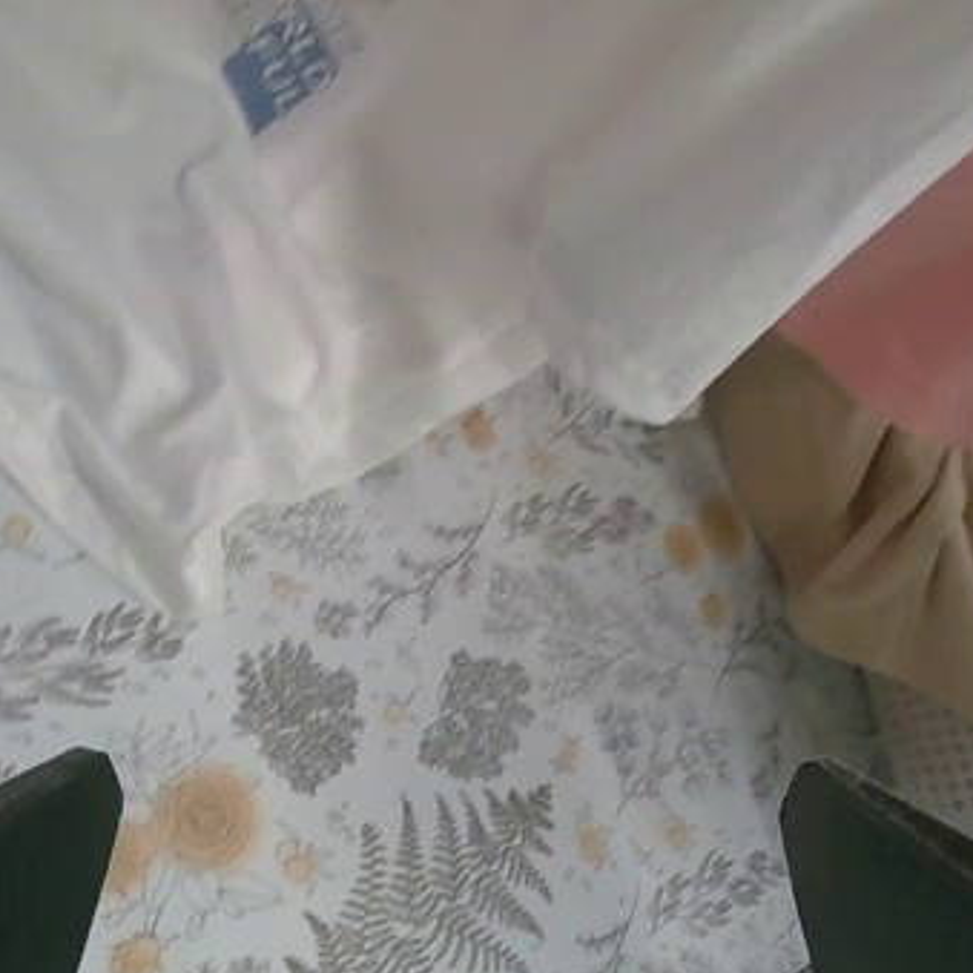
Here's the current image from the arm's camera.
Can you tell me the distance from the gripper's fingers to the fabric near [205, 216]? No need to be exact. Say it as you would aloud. thirty-eight centimetres
